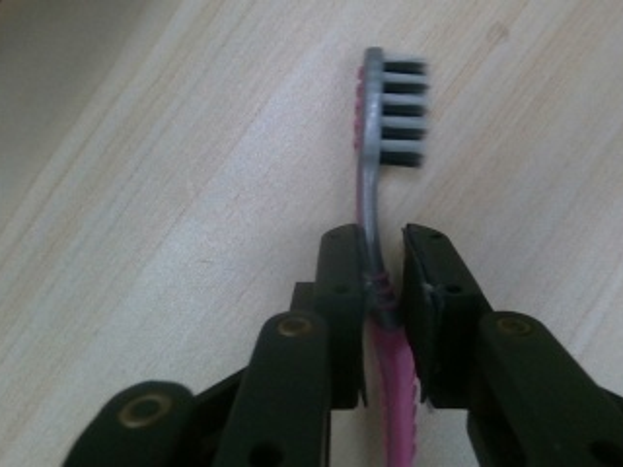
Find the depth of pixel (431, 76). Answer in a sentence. It's about 0.113 m away.
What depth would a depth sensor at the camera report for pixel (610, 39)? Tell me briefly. Somewhere near 0.113 m.
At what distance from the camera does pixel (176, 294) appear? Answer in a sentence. It's roughly 0.113 m from the lens.
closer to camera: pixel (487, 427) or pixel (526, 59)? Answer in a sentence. Pixel (487, 427) is closer to the camera.
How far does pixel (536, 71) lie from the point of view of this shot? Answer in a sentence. Its depth is about 0.113 m.
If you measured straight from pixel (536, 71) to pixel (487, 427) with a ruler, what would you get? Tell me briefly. Straight line: 0.096 m.
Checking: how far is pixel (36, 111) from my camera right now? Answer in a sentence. It's roughly 0.115 m from the lens.
